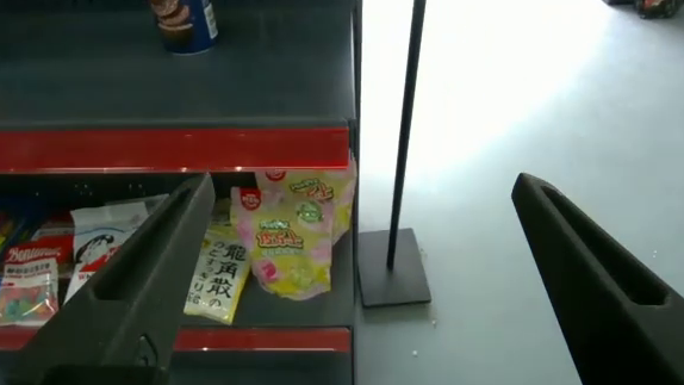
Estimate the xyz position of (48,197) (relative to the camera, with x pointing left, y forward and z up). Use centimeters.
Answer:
(65.8, 85.3, -1.1)

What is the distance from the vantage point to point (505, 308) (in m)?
1.23

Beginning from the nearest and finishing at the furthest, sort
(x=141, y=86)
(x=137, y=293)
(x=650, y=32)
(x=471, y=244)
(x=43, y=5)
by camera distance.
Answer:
(x=137, y=293)
(x=141, y=86)
(x=43, y=5)
(x=471, y=244)
(x=650, y=32)

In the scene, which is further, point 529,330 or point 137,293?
point 529,330

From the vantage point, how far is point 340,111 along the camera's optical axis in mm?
367

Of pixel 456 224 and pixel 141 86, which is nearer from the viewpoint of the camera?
pixel 141 86

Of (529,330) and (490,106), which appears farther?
(490,106)

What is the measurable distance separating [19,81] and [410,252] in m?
1.13

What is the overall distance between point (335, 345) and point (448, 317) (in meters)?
0.64

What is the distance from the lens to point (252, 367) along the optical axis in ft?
3.25

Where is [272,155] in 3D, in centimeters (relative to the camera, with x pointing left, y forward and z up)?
(6.5, 36.3, 3.4)

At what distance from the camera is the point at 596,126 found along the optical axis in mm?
1807

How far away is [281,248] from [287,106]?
31.5 centimetres

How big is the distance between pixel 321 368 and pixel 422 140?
1.11 m

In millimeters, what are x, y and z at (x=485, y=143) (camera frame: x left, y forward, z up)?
(-635, 1746, 214)

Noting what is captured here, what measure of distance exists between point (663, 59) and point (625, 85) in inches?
15.40

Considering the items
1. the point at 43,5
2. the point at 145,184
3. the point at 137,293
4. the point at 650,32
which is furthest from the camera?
the point at 650,32

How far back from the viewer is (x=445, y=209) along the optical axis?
150.0cm

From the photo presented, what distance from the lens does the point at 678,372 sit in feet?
0.22

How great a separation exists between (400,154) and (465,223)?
61.7cm

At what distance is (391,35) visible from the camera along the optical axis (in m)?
2.36

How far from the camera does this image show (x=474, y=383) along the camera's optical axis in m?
1.08

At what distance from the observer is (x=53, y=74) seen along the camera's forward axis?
43.3 cm
